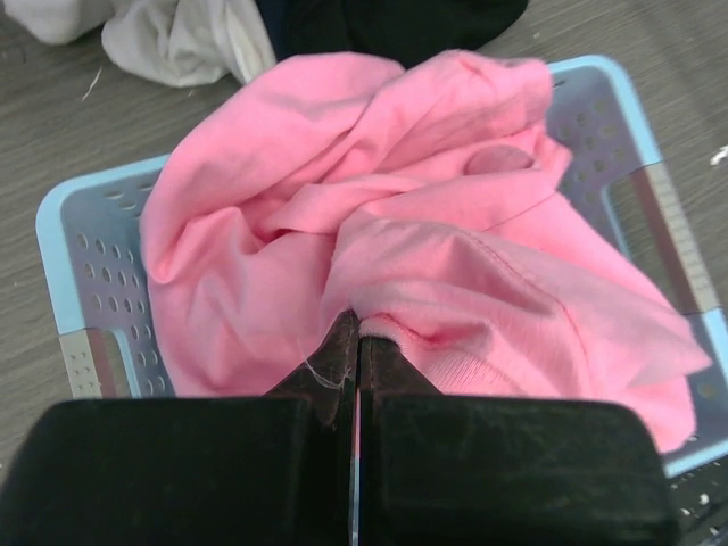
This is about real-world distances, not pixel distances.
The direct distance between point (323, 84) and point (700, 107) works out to 30 cm.
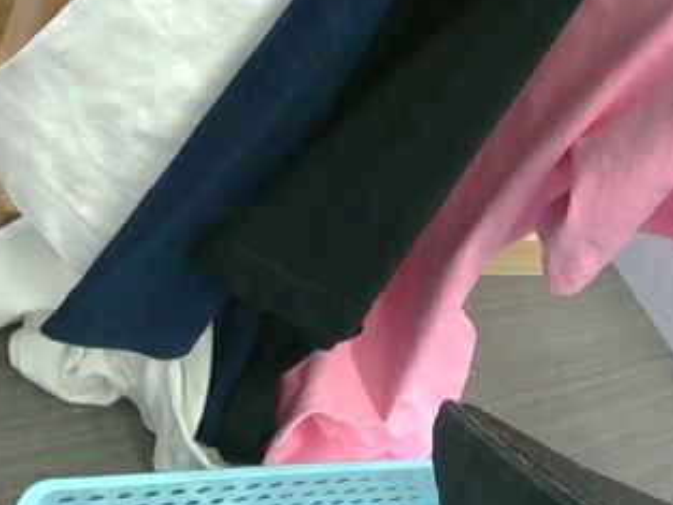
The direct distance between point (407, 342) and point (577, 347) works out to 34 cm.
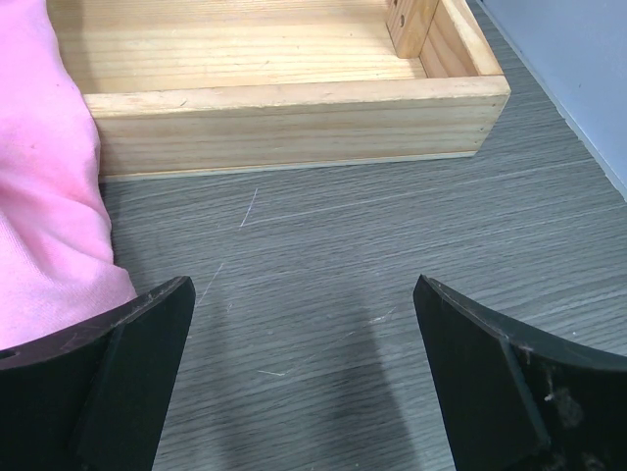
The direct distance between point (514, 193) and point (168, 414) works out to 24 cm.
